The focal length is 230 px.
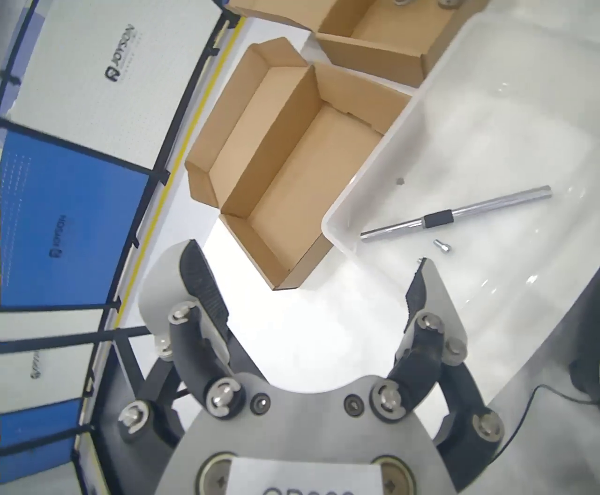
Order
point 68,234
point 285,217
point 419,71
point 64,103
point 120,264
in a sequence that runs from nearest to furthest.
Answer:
point 419,71
point 285,217
point 64,103
point 68,234
point 120,264

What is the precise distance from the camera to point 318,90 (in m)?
0.41

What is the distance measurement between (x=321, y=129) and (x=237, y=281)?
13.80 inches

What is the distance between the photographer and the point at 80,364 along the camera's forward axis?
7.448 feet

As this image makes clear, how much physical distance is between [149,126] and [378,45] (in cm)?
213.7

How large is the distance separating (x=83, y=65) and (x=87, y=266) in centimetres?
164.1

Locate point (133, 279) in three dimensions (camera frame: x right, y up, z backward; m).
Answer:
(-1.709, -0.317, -2.329)

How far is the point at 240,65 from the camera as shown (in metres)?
0.49

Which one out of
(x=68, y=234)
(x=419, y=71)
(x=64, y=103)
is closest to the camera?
(x=419, y=71)

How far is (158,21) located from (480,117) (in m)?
2.20

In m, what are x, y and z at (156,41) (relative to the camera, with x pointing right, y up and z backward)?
(-1.003, 1.522, -1.505)

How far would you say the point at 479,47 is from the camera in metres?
0.25

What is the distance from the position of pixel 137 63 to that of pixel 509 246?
2.33 m

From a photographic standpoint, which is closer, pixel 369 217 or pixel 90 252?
pixel 369 217

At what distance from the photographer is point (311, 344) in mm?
379

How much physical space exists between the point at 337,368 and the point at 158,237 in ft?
7.15

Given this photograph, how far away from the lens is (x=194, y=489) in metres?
0.05

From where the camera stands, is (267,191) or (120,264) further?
(120,264)

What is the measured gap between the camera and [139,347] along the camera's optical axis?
2.13 m

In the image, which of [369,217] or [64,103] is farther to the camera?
[64,103]

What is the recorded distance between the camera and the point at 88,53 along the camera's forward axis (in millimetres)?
1304

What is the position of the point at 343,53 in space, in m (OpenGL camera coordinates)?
(0.087, 0.345, -0.376)

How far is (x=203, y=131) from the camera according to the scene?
1.794 ft
